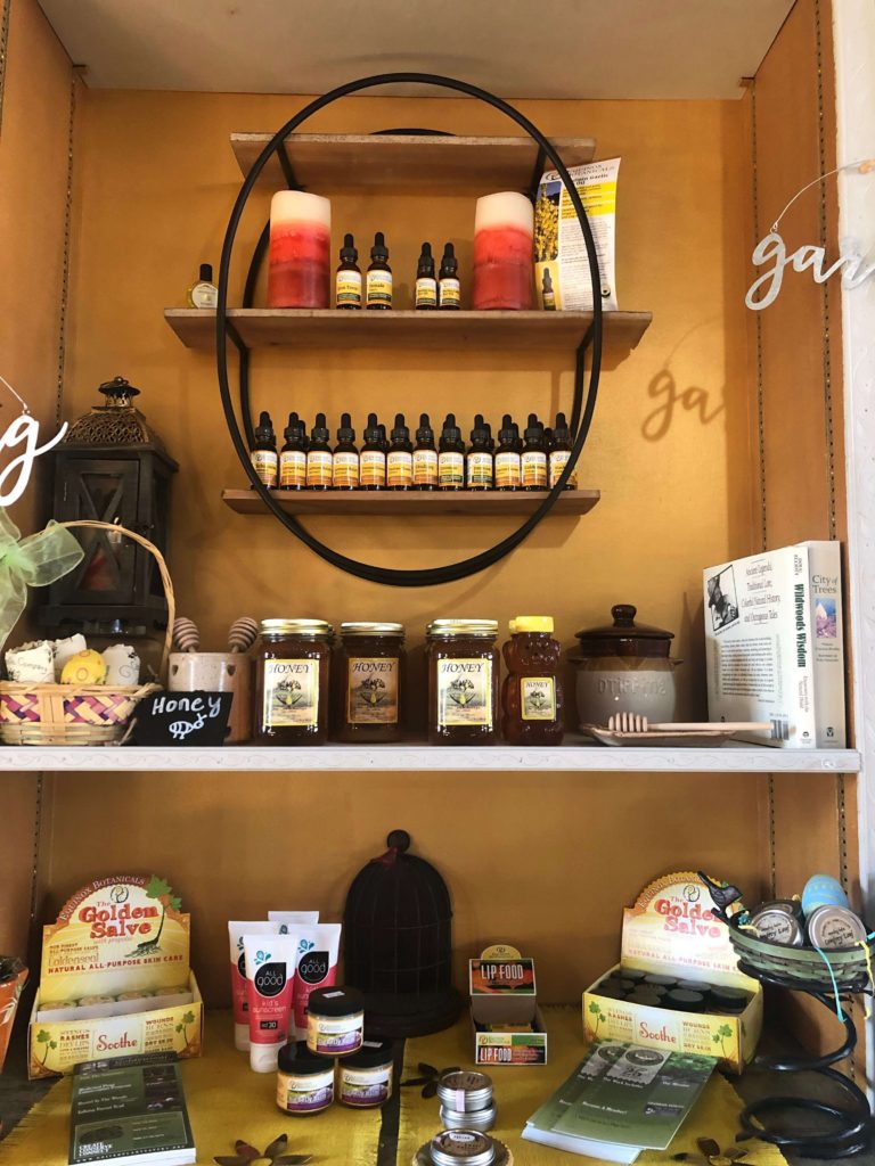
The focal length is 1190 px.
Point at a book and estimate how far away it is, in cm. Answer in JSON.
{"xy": [778, 643], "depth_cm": 133.8}
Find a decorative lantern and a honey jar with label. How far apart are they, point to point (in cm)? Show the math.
Decorative lantern: at (117, 495), depth ≈ 146.1 cm
Honey jar with label: at (292, 682), depth ≈ 134.8 cm
Gap in the image plane ≈ 31.6 cm
Depth gap = 146.1 - 134.8 = 11.3 cm
Distance = √(gap in the image plane² + depth gap²) = √(31.6² + 11.3²) = 33.6 cm
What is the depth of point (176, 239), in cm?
160.9
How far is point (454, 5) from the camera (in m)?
1.455
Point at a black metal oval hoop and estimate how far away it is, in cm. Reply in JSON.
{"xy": [227, 335], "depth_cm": 154.0}
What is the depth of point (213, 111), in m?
1.621
